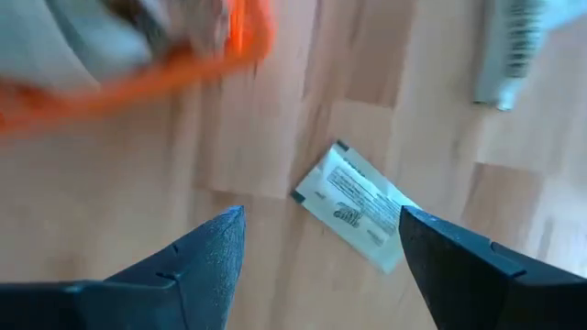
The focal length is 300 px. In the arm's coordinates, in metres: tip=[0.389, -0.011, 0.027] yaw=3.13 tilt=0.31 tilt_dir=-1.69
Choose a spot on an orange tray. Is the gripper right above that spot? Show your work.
Orange tray: at (33, 108)
Where the gripper would land: (318, 202)
Offset right in the picture ≈ -0.104 m
Offset up in the picture ≈ 0.038 m
Picture right, in the arm's axes = (cos(yaw), sin(yaw)) = (cos(3.13), sin(3.13)) = (-1.000, 0.012)
Picture up, in the arm's axes = (-sin(yaw), cos(yaw)) = (-0.012, -1.000)
Move = offset right · picture right + offset up · picture up = -0.104 · (-1.000, 0.012) + 0.038 · (-0.012, -1.000) = (0.104, -0.039) m
Goal = tip + move = (0.389, -0.011) + (0.104, -0.039) = (0.493, -0.050) m
Length of the move = √(0.104² + (-0.039)²) = 0.111 m
Lined up (within 0.02 m)? 0.111 ≥ 0.02, so no
